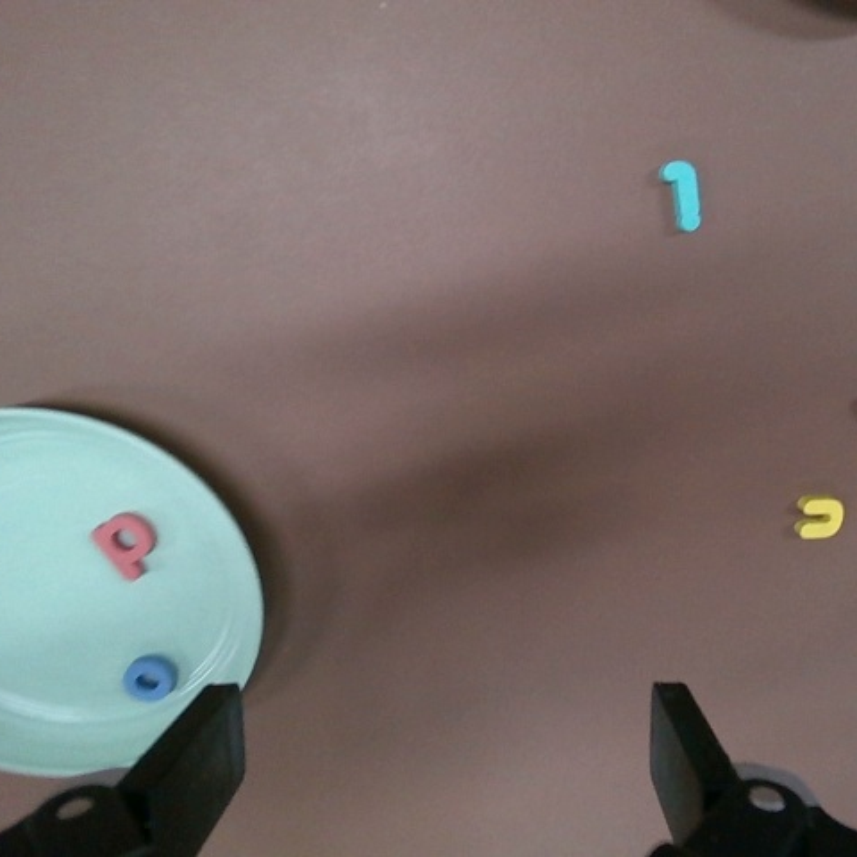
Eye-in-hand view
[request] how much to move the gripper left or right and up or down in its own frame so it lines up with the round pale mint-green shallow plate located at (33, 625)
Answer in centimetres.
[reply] 22.7 to the left / 5.2 down
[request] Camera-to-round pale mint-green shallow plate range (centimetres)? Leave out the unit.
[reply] 35.3
